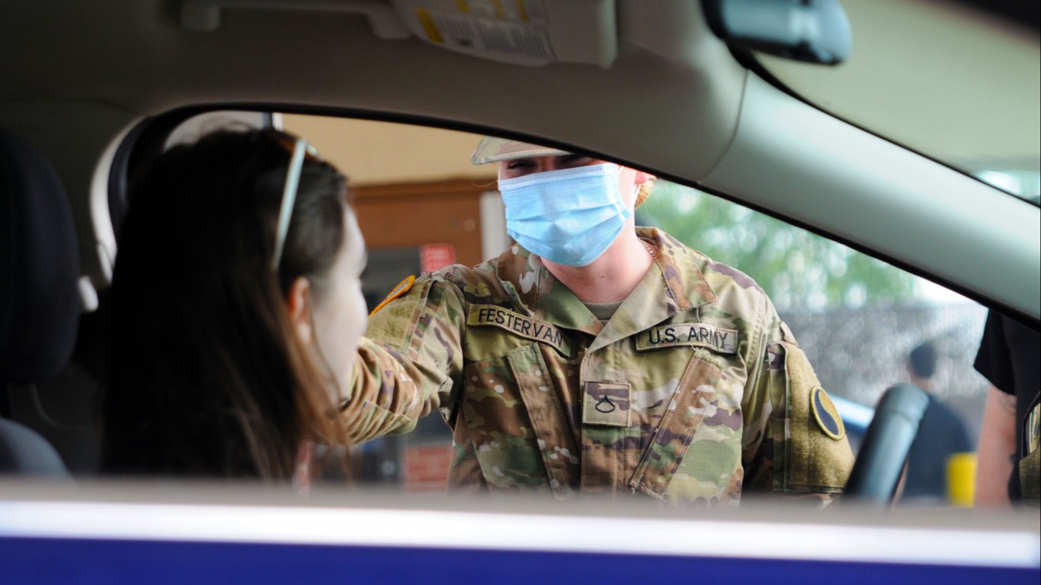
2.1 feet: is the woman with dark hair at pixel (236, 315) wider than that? no
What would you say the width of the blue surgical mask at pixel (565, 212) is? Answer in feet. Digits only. 0.5
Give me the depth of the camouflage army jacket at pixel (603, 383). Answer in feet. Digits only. 6.7
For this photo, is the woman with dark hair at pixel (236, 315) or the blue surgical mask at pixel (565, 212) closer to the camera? woman with dark hair
